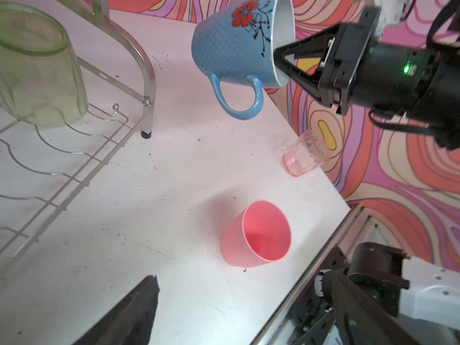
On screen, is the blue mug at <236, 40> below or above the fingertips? Above.
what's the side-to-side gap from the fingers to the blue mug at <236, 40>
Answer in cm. Left by 0.6 cm.
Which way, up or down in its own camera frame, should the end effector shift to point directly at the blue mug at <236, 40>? Up.
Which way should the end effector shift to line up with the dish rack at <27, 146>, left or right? Left.
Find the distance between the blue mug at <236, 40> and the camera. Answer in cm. 19.2 cm.
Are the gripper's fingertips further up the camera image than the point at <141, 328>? Yes.
